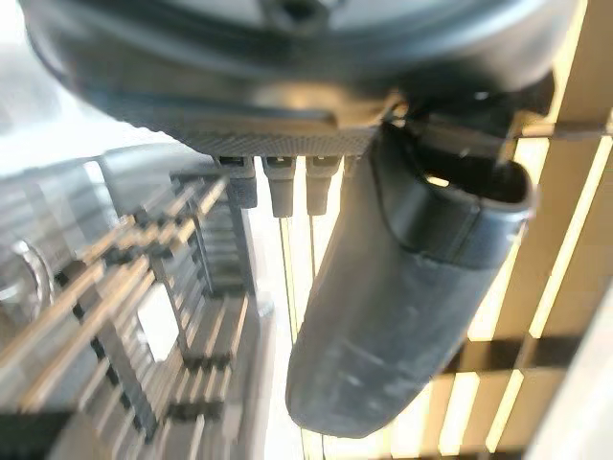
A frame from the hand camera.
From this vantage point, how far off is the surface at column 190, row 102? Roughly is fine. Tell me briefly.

The z-distance from the camera to the surface at column 190, row 102 is 5 cm.

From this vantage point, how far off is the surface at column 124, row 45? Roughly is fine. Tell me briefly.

The z-distance from the camera to the surface at column 124, row 45 is 4 cm.

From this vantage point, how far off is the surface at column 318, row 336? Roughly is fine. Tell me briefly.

The z-distance from the camera to the surface at column 318, row 336 is 6 cm.

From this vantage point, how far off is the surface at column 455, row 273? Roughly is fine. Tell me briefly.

The z-distance from the camera to the surface at column 455, row 273 is 4 cm.

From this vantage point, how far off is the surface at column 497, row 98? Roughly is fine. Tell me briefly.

The z-distance from the camera to the surface at column 497, row 98 is 5 cm.

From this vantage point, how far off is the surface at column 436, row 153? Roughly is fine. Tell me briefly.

The z-distance from the camera to the surface at column 436, row 153 is 5 cm.

